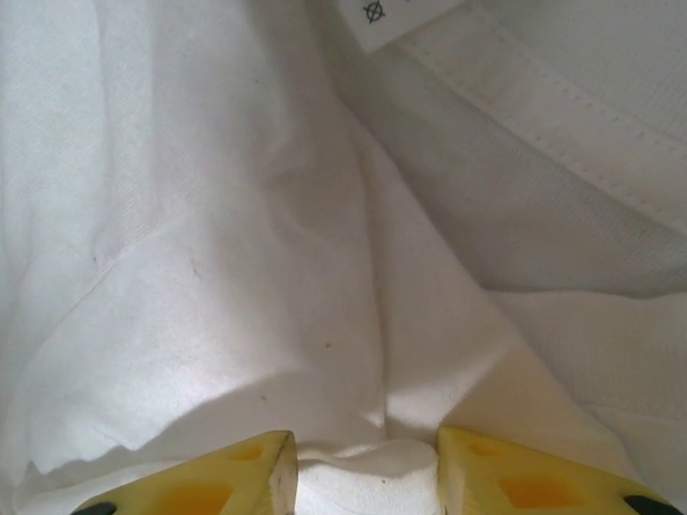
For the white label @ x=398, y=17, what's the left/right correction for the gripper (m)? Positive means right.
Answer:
0.005
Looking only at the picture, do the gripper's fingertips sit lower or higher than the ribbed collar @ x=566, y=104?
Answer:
lower
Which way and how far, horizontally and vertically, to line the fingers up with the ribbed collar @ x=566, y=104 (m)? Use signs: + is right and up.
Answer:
(0.030, 0.067)
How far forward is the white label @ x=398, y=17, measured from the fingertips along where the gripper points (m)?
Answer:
0.014
